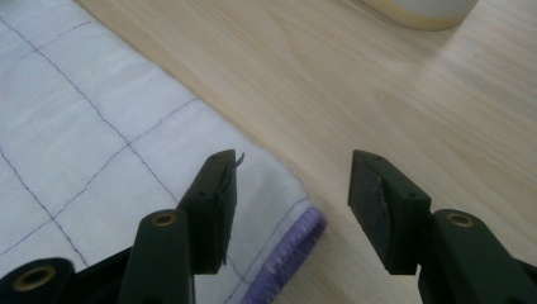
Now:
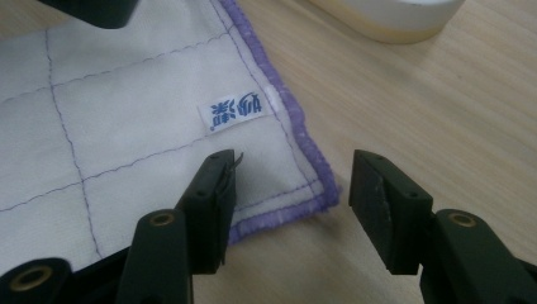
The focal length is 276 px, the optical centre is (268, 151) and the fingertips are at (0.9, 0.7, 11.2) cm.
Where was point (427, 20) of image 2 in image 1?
[450, 8]
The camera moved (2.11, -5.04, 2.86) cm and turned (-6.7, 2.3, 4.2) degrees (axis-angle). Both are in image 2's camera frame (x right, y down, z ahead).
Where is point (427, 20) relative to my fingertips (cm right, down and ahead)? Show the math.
In image 1: (450, 8)
Lens distortion: small
With the camera's turn undone = (450, 8) rotated by (6.7, -2.3, -4.2) degrees = (435, -45)
Disparity in y = -45 - 20 = -65 px
Pixels from centre = -45 - 151 = -196 px
Depth = (focal length · move down - pixels from centre · move ahead) / disparity = (276 · (-5.04) - (-196) · 2.86) / (-65) = (-1391.04 - (-560.56)) / (-65) = -830.48 / (-65) = 12.8 cm
Right of the camera = (x - centre x) · depth / focal length = (427 - 268) · 12.8 / 276 = 7.4 cm
Down from the camera = (y - centre y) · depth / focal length = (20 - 151) · 12.8 / 276 = -6.1 cm
From the fingertips = (right, down, depth) - fingertips = (7.4, -6.1, 12.8) - (0.9, 0.7, 11.2) = (6.5, -6.8, 1.6) cm
If I closed now, would that point be between the fingertips? no
